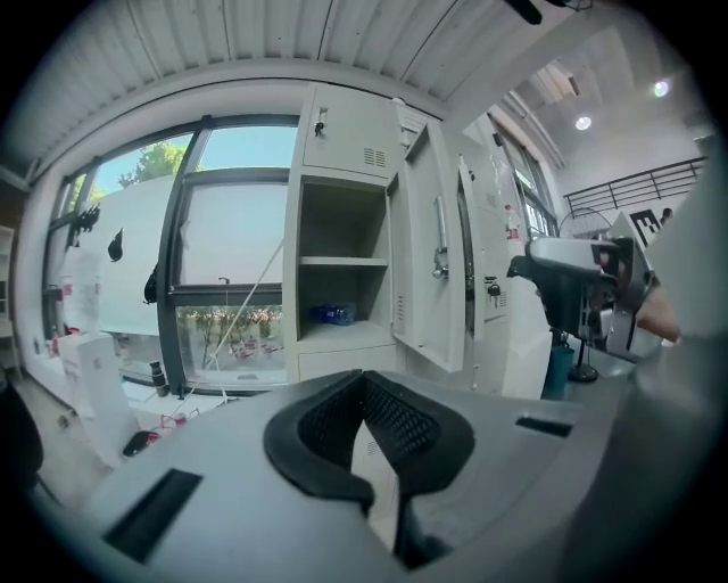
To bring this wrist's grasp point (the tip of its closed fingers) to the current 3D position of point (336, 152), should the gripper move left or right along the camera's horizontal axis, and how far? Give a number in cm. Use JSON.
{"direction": "left", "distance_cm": 8.7}

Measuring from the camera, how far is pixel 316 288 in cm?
76.2

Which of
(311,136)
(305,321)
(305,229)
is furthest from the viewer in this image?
(305,229)

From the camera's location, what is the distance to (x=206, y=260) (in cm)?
87.9

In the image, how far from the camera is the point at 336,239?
2.596 feet

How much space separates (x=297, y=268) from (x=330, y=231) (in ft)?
1.481

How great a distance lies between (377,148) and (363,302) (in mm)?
572

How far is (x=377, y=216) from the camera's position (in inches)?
22.44

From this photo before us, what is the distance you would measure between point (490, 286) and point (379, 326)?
347 mm

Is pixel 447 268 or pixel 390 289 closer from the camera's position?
pixel 447 268

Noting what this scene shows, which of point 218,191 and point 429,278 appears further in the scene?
point 218,191

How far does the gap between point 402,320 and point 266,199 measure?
1.188 meters

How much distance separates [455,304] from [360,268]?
414mm

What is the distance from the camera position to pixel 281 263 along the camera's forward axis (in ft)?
3.345

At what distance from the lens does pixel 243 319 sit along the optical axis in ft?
3.188

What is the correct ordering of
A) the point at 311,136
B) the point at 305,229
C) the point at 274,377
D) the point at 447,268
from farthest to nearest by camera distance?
the point at 274,377 > the point at 305,229 > the point at 311,136 > the point at 447,268

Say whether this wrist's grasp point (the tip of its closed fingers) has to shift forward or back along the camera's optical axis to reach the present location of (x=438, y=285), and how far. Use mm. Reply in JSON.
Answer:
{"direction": "forward", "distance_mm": 153}

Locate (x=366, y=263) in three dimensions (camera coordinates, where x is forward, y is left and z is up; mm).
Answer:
(486, -8, 68)

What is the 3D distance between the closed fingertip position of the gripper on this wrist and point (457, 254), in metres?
0.186

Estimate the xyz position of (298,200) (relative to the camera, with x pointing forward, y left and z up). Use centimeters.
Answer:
(38.0, 16.0, 21.2)

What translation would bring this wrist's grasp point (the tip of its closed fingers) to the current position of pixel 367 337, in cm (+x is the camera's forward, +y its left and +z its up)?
(31.6, -0.2, -7.4)

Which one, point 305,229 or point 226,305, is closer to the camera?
point 305,229

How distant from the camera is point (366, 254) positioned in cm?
68.4

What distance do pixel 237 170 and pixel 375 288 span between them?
4.234 feet

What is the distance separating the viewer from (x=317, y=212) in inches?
24.34

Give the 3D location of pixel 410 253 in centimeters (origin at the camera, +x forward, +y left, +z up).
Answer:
(33.2, -9.2, 6.8)

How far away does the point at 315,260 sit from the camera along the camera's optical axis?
44.0cm
